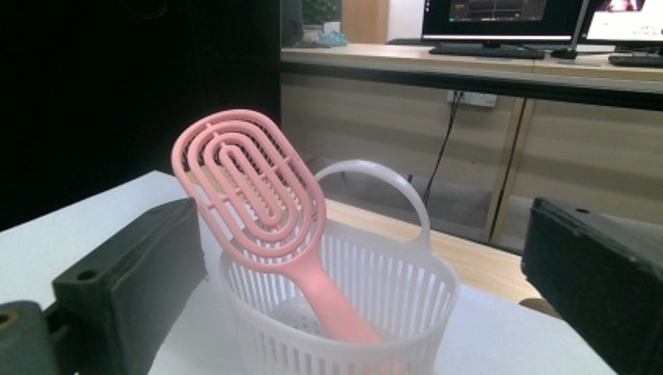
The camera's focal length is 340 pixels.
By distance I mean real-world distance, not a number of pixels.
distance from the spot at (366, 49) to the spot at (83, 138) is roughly 1244 mm
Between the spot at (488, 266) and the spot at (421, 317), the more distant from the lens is the spot at (488, 266).
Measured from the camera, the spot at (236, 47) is 1274 mm away.
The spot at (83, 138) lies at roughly 1149 mm from the camera.
